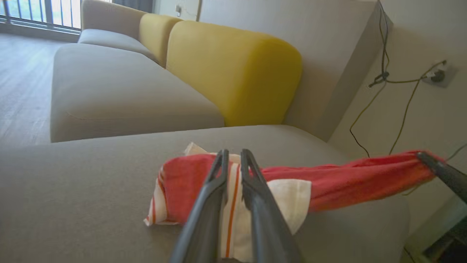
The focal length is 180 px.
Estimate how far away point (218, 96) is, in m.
0.83
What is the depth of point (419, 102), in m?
0.67
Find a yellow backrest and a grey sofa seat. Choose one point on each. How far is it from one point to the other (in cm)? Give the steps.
Yellow backrest: at (237, 64), depth ≈ 72.6 cm
Grey sofa seat: at (77, 185), depth ≈ 24.2 cm
Difference across the image ≈ 41.1 cm
Depth difference = 72.6 − 24.2 = 48.4 cm
Straight-line distance = √(difference across the image² + depth difference²) = √(41.1² + 48.4²) = 63.5 cm
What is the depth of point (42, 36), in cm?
215.6
